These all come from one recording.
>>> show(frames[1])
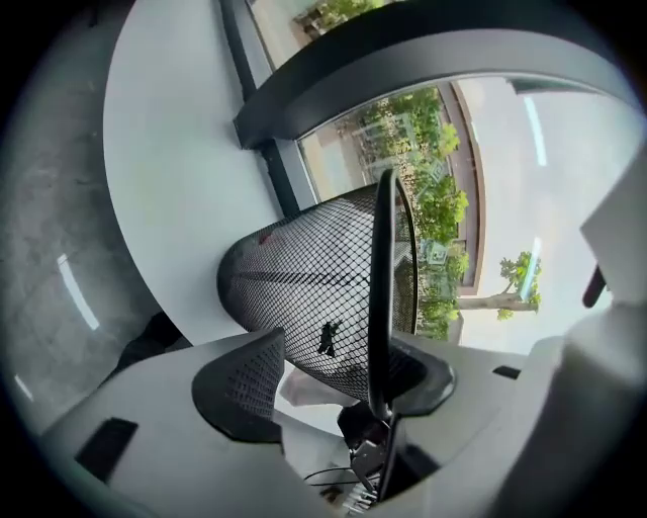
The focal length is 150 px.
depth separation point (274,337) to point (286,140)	0.193 m
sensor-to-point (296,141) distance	0.288 m
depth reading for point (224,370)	0.042 m
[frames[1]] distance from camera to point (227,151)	0.224 m
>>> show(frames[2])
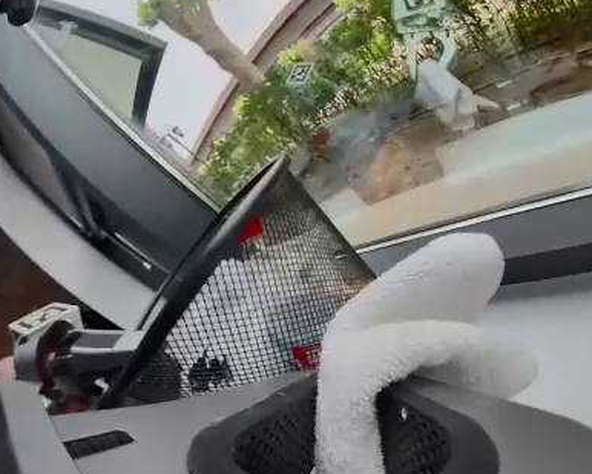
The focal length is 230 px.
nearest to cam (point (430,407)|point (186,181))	Point (430,407)
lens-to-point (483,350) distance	0.070 m
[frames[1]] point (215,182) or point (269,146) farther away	Point (269,146)
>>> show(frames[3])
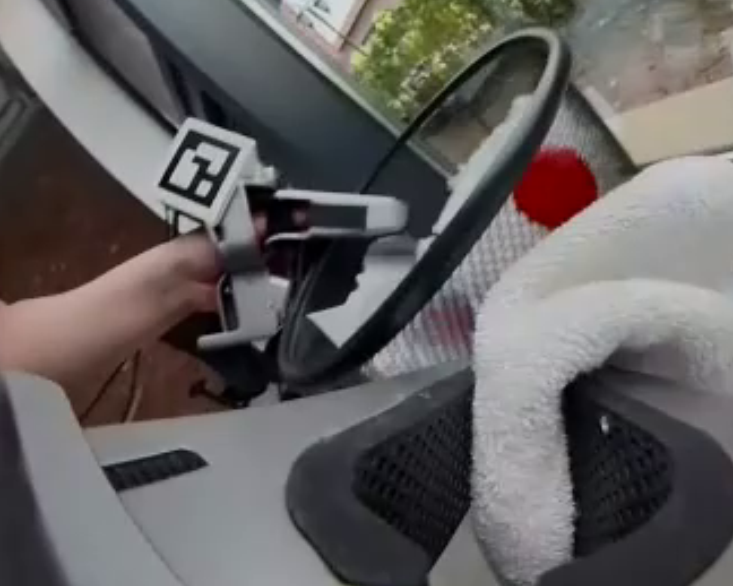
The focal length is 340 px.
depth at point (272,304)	0.251 m
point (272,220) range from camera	0.255 m
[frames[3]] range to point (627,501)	0.061 m
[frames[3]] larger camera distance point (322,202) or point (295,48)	Point (295,48)
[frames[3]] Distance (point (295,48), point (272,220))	0.303 m
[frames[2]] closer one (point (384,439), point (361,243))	Point (384,439)
